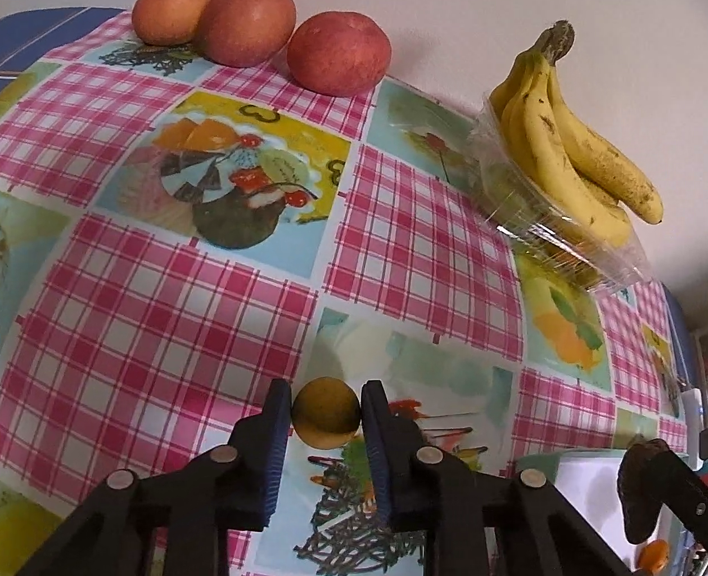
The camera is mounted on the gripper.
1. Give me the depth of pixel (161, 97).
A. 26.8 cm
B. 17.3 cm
B
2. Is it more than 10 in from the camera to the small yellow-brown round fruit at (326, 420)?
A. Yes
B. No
B
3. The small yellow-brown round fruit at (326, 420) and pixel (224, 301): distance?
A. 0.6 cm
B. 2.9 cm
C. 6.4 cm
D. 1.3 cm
C
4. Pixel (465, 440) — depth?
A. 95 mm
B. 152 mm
B
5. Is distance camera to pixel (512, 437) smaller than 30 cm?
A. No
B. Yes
B
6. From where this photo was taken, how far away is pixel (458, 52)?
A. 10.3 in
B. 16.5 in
A
